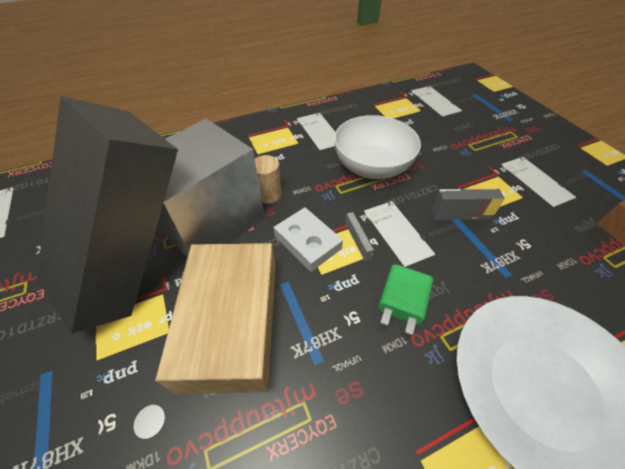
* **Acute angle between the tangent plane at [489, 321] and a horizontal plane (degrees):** 26
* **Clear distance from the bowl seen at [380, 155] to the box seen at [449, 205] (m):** 0.048
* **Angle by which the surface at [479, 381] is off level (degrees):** 26
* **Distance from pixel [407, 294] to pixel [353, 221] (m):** 0.097
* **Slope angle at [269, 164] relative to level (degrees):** 0
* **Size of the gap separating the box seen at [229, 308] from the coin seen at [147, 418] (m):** 0.012
